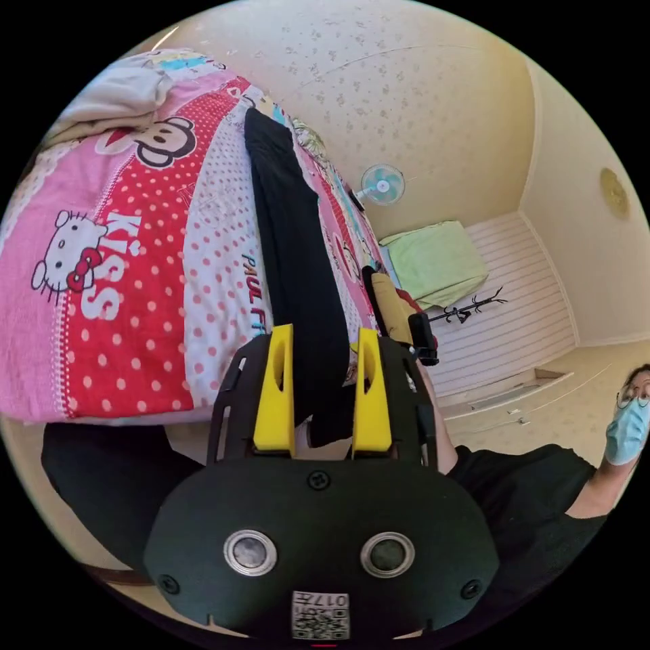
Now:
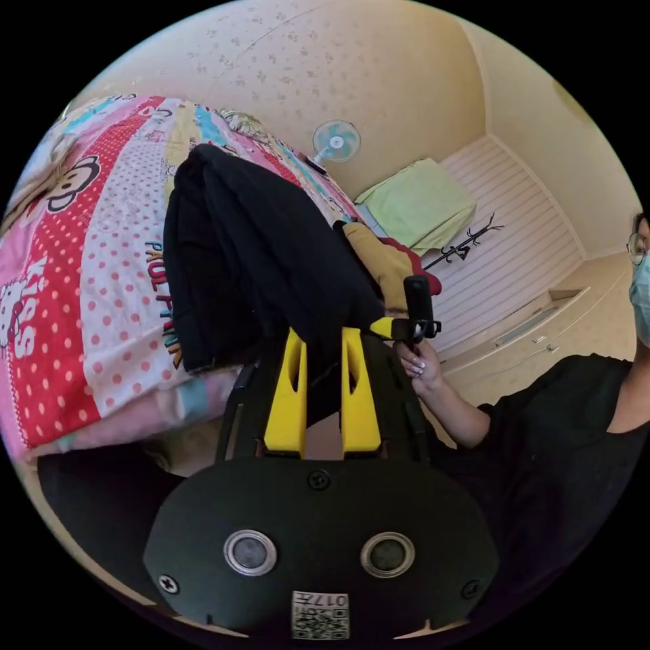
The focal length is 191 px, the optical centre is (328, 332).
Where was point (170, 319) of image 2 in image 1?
[259, 332]
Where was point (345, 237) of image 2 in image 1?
[371, 284]
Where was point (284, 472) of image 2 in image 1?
on the gripper
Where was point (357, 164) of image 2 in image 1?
[392, 209]
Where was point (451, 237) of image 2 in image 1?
[457, 299]
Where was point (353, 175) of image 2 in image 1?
[386, 219]
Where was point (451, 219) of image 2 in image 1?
[461, 283]
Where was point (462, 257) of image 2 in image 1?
[461, 320]
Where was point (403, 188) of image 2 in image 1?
[426, 243]
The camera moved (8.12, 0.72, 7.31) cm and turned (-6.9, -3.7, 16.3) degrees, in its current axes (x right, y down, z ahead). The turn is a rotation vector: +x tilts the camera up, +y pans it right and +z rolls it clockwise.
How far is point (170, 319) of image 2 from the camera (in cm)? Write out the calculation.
Same point in image 1: (259, 332)
Lens distortion: too large to triangulate
Depth by eye ≈ 14.0 cm
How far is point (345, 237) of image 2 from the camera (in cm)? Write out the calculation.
Same point in image 1: (371, 284)
Lens distortion: too large to triangulate
Depth by eye ≈ 55.2 cm
